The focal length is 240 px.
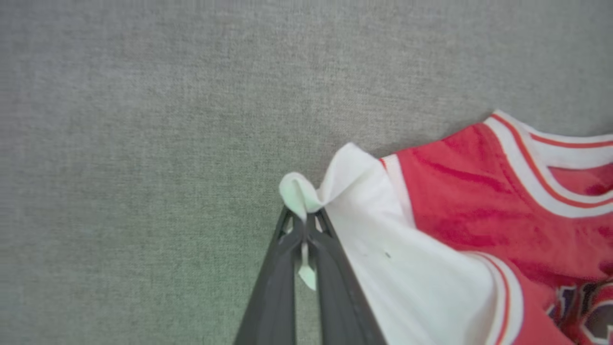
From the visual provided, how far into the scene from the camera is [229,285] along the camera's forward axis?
12.1cm

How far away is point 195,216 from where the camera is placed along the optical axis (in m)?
0.12

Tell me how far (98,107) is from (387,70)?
148 mm

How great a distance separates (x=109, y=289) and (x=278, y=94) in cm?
13.0

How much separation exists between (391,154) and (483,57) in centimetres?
8.5

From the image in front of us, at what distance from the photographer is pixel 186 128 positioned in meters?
0.12

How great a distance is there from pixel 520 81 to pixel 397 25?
88mm

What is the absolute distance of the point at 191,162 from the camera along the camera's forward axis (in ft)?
0.38

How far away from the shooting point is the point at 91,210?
0.361ft

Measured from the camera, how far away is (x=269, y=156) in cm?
12.1

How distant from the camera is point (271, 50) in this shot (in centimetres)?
12.1

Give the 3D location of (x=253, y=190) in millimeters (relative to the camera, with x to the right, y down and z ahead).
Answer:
(-27, 13, 120)

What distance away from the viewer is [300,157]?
0.404 feet

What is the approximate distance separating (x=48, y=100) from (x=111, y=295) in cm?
10.0

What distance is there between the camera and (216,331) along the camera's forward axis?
0.400 feet

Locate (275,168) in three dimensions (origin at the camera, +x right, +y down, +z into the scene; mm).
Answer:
(-16, 2, 121)

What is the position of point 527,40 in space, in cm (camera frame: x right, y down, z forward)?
(14.2, -8.0, 14.4)

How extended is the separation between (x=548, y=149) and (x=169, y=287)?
0.24 metres
